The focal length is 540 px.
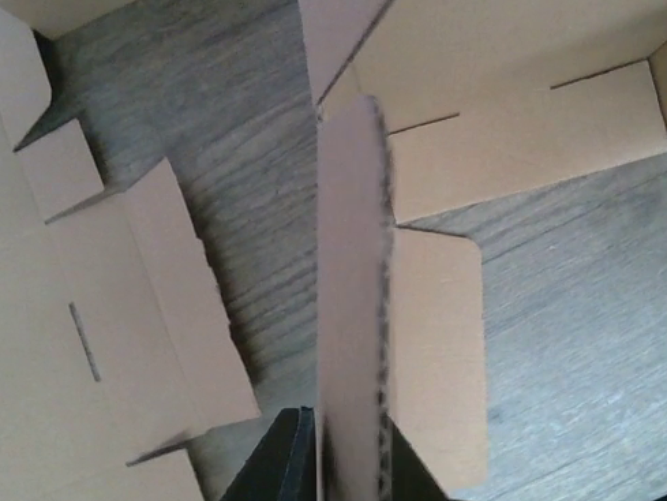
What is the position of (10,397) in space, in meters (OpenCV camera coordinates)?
(-0.236, 0.107, 0.386)

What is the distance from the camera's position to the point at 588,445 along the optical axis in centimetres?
33.7

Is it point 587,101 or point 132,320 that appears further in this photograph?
point 132,320

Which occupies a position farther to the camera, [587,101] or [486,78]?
[587,101]

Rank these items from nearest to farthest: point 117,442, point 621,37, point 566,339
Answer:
point 621,37 < point 566,339 < point 117,442

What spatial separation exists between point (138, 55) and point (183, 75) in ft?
0.13

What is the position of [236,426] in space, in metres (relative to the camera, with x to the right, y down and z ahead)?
(-0.066, 0.120, 0.366)

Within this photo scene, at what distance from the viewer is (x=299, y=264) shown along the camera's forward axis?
14.35 inches

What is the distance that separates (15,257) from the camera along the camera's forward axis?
38.9 centimetres

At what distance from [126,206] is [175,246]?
5.1 centimetres

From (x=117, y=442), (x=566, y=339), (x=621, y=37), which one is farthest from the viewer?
(x=117, y=442)

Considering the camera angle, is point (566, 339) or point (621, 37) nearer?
point (621, 37)

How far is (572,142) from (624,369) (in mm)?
147

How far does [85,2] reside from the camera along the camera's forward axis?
1.206 feet

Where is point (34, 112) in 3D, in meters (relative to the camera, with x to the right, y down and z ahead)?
(-0.215, -0.099, 0.379)

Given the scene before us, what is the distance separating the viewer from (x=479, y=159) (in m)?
0.35

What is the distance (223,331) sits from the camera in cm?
35.0

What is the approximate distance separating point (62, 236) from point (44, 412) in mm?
127

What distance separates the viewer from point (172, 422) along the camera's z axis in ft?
1.21

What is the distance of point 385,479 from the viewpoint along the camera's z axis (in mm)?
64

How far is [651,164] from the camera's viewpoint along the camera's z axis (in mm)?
338

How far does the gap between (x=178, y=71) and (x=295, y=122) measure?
0.313ft

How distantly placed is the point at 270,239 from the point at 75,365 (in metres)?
0.17
